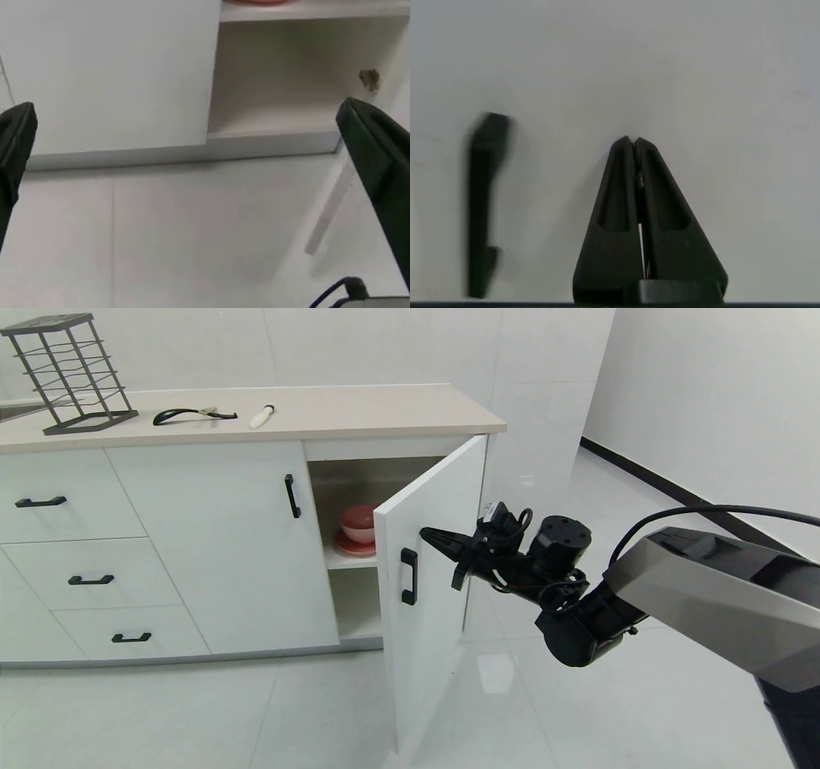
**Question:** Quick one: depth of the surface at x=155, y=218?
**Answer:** 0.829 m

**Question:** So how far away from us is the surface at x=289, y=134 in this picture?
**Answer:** 0.885 m

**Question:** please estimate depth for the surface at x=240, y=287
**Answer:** 0.759 m

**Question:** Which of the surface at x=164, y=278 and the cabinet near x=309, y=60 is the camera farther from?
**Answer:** the cabinet near x=309, y=60

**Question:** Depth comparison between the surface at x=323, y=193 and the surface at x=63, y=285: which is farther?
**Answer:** the surface at x=323, y=193

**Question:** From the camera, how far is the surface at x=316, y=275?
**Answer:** 0.791 m

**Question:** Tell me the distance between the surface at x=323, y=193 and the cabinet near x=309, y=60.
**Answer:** 0.329 m

